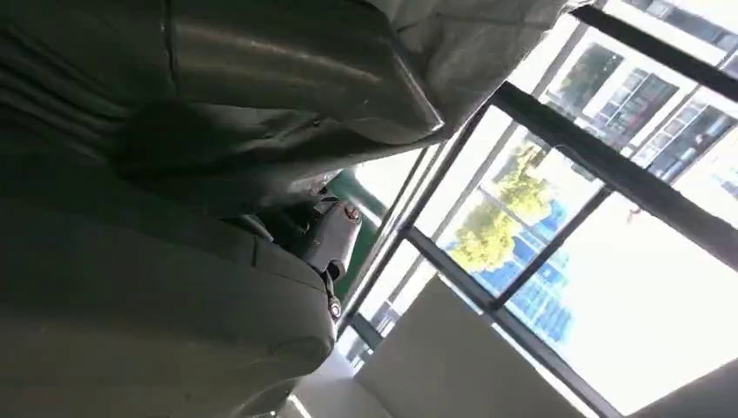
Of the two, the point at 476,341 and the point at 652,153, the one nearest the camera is the point at 652,153.
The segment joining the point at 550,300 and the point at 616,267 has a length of 0.49 meters.
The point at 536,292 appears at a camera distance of 2.72 meters.
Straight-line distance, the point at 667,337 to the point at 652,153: 1.13 meters.
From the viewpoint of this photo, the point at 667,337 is 2.29 meters away.
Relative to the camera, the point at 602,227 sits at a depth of 2.39 meters.
